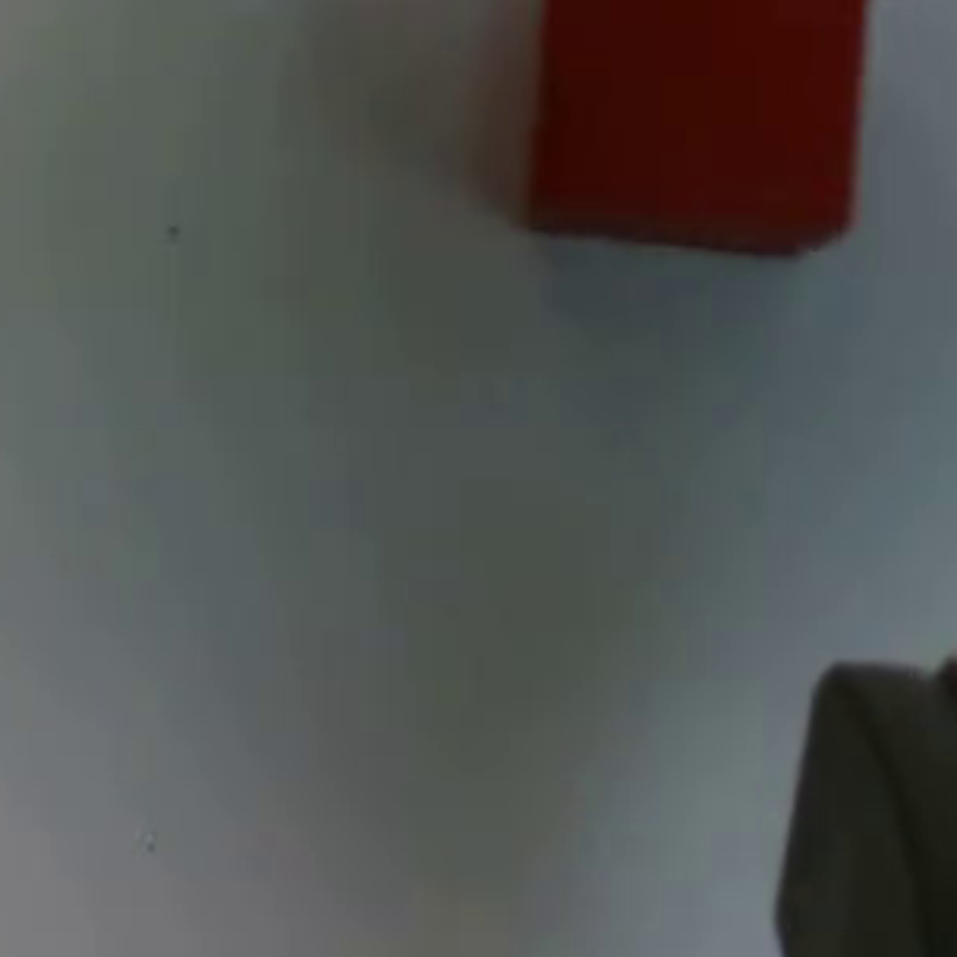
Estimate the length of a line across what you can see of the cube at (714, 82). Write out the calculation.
True size ≈ 4.8 cm
Opposite edges: (542, 70), (859, 93)
Apparent size = sqrt((859 - 542)^2 + (93 - 70)^2) = 318 px
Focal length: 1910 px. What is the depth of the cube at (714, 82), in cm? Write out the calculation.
Distance = focal length * true size / apparent size = 1910 * 4.8 / 318 = 28.8 cm
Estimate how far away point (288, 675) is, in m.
0.348
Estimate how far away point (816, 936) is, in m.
0.116
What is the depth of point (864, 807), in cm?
10.6
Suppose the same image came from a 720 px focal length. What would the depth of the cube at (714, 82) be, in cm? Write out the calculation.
Distance = focal length * true size / apparent size = 720 * 4.8 / 318 = 10.9 cm
